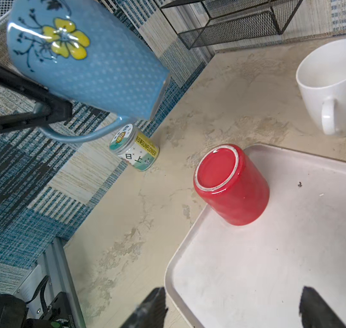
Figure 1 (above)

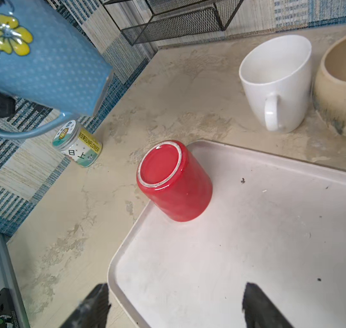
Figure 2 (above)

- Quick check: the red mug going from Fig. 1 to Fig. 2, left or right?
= left
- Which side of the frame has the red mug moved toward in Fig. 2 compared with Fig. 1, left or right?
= left
